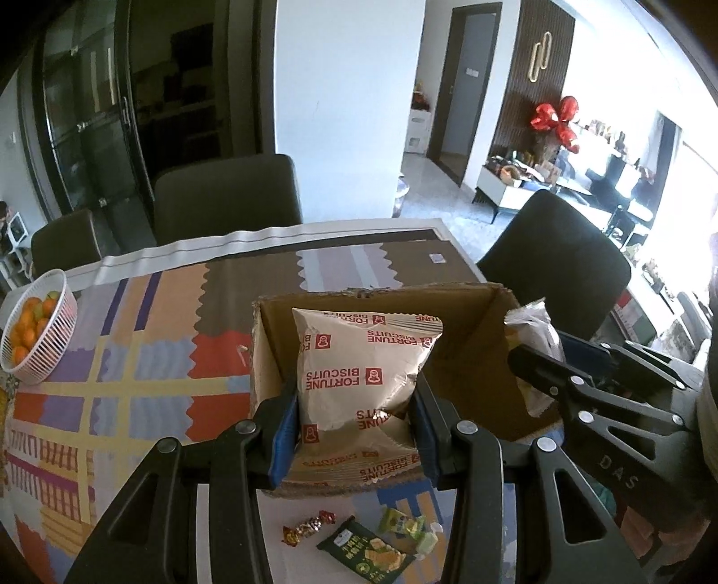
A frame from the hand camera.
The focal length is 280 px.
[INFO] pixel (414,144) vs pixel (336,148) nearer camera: pixel (336,148)
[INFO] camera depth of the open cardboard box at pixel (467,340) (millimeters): 311
